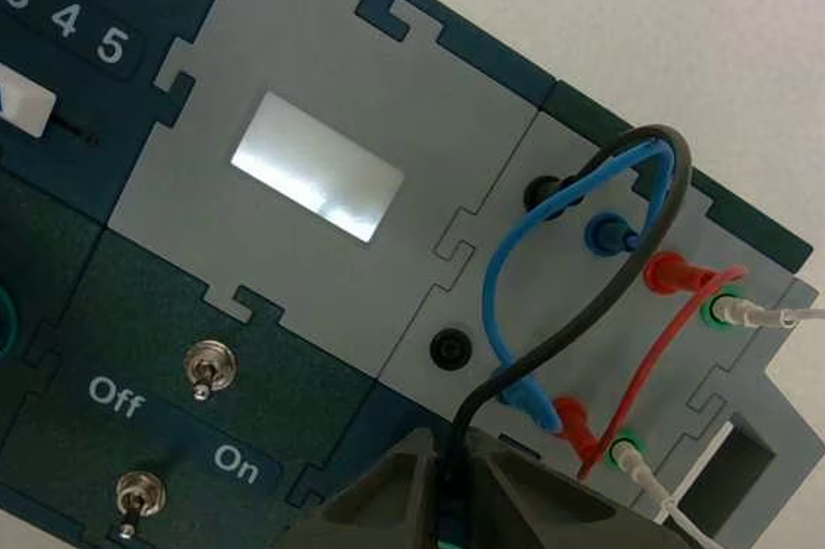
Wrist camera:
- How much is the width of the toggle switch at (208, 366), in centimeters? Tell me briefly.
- The toggle switch at (208, 366) measures 1.7 centimeters across.
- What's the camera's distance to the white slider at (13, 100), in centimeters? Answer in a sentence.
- The distance between the lens and the white slider at (13, 100) is 17.5 centimeters.
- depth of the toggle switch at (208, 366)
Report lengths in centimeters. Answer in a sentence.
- Along the camera's viewing axis, the toggle switch at (208, 366) is 20.3 centimeters out.
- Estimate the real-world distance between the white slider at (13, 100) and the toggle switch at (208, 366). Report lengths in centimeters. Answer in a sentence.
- The segment joining the white slider at (13, 100) and the toggle switch at (208, 366) has a length of 9.4 centimeters.
